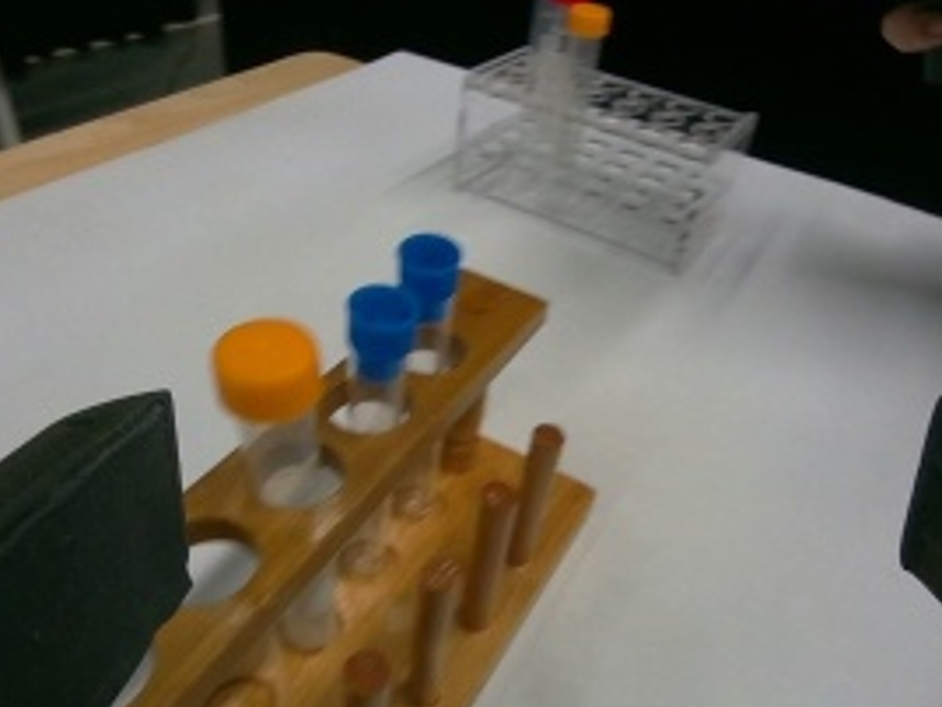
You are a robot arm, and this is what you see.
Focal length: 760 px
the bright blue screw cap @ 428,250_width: 1.4 centimetres.
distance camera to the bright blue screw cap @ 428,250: 19.3 centimetres.
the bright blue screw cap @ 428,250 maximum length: 2.1 centimetres.
